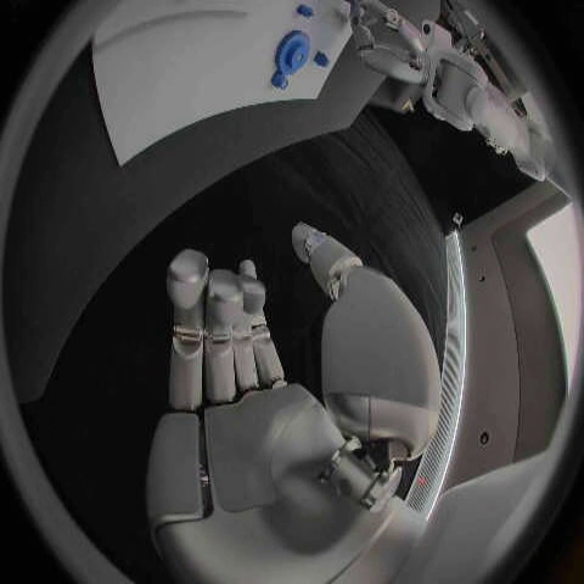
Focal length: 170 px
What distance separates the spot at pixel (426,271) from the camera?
128.4cm
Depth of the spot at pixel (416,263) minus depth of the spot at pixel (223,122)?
101.6cm
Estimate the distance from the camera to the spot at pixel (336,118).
46.7cm
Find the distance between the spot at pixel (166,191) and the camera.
19.7cm
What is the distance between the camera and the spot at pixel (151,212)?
19.5cm
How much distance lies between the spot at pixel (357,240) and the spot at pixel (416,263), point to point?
84.3cm
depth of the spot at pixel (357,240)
86.4cm
